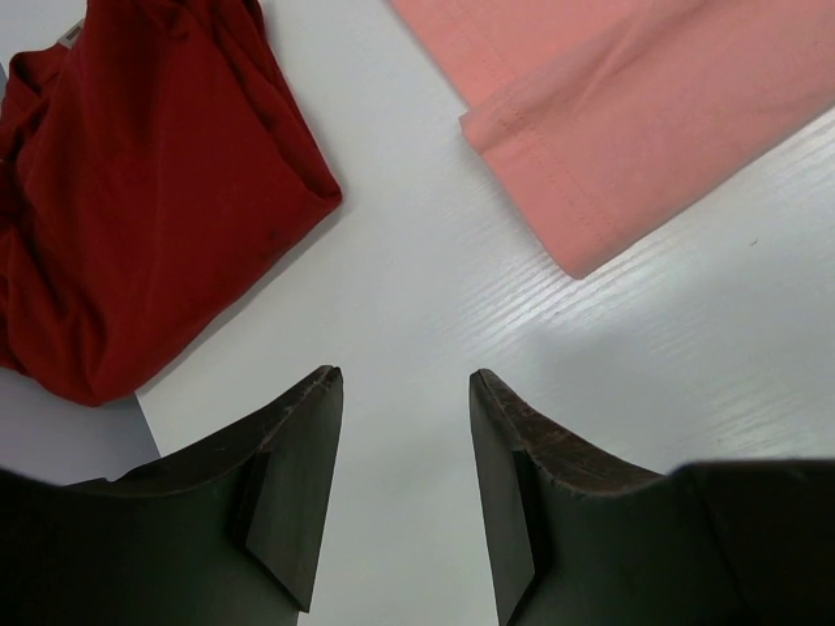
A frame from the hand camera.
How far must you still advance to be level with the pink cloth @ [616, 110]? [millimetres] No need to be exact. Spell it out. one hundred eleven millimetres
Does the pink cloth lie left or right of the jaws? right
